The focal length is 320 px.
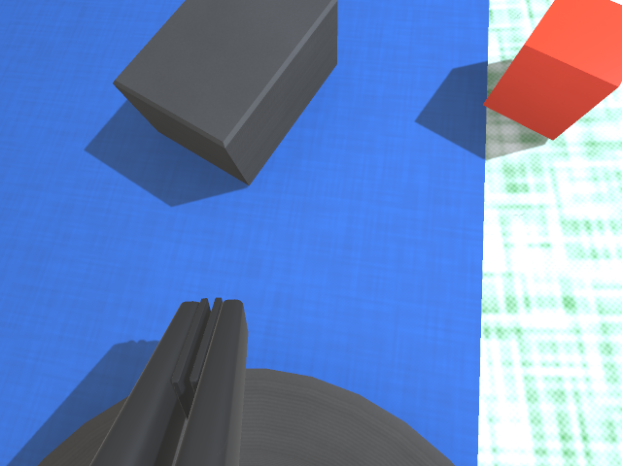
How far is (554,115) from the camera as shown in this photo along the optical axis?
0.416 ft

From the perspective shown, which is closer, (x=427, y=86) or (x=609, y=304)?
(x=609, y=304)

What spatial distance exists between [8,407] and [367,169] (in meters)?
0.174

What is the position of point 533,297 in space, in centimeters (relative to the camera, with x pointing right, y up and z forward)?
(8.6, -2.5, 12.3)

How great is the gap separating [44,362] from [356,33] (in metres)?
0.203

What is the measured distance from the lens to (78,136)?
15.5 cm

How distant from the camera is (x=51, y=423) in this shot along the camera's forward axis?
0.122 meters

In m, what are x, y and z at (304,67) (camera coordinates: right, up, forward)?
(-0.003, 0.067, 0.128)

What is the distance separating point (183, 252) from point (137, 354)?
0.143ft

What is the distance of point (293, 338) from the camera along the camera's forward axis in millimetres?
124

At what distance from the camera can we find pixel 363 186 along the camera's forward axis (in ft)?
0.452

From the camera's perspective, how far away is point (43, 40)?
0.173 meters

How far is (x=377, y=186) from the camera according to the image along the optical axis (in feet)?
0.450

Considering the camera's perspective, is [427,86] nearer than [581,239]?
No

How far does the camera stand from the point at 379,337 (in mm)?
121

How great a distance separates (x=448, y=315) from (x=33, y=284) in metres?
0.173

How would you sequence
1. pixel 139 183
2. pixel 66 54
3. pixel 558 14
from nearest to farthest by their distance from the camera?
pixel 558 14, pixel 139 183, pixel 66 54

